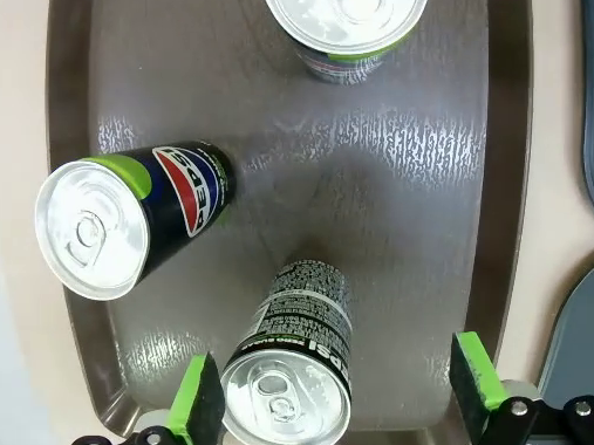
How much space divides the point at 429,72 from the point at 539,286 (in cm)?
15.7

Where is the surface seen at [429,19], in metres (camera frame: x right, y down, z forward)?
(0.075, -0.117, 0.217)

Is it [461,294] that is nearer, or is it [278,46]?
[278,46]

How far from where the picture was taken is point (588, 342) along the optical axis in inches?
10.06

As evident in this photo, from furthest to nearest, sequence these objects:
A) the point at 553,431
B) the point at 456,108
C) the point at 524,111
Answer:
1. the point at 456,108
2. the point at 524,111
3. the point at 553,431

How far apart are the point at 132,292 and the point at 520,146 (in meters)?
0.264

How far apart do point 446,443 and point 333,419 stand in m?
0.188

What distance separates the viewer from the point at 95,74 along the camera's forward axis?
243mm

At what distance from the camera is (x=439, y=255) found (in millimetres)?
250

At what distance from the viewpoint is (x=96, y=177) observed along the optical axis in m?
0.137

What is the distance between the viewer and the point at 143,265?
142 mm

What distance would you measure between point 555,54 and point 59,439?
20.87 inches

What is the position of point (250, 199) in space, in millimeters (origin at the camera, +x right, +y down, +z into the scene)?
(-28, -14, 253)

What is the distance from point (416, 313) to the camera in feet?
0.856

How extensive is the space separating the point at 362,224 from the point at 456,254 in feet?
0.204

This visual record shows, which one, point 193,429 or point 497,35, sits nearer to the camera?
point 193,429

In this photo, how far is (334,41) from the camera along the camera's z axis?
0.118 metres

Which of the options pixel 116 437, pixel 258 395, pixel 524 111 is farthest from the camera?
pixel 116 437

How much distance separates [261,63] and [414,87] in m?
0.088

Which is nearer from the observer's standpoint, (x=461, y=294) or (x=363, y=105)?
(x=363, y=105)

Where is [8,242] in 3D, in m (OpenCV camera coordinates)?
(-0.230, 0.016, 0.284)

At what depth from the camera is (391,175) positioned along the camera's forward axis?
9.50 inches

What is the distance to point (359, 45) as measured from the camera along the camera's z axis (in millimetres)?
117
